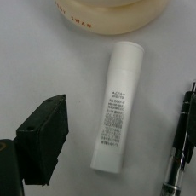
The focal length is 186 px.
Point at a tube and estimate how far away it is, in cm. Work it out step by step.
Location: (118, 106)
Edges: (104, 170), (130, 42)
Span in the image = √((130 − 104)² + (170 − 42)²) = 131 px
Actual span ≈ 8.8 cm
Distance = focal length × actual span / span in the image = 186 × 8.8 / 131 = 12.5 cm
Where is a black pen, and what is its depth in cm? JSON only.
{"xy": [182, 135], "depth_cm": 12.8}
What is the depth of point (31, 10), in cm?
17.1
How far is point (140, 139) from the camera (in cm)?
13.7
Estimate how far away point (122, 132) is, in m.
0.119
